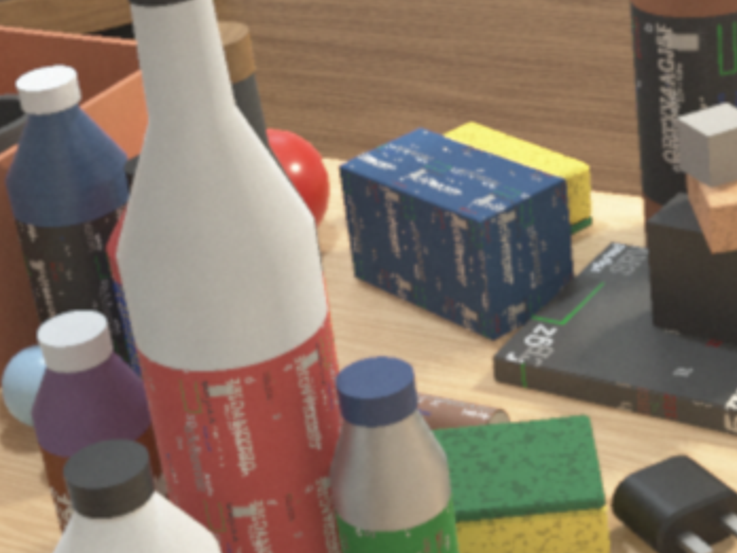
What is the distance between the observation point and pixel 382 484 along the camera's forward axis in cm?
68.2

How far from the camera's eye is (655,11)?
93.6cm

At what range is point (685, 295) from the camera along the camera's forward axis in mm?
906

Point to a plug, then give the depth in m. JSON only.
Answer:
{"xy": [680, 509], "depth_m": 0.770}

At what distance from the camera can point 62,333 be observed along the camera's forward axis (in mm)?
775

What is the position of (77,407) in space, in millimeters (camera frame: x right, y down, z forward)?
(-124, 56, 772)

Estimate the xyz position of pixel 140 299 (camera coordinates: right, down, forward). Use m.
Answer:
(-0.084, 0.009, 0.672)

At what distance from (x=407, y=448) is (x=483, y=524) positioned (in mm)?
102

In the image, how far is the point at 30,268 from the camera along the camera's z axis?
94.8 centimetres

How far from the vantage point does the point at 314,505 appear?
711mm

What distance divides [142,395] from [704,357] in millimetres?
283

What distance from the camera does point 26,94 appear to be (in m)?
0.91

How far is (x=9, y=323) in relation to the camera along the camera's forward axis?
98.6 centimetres
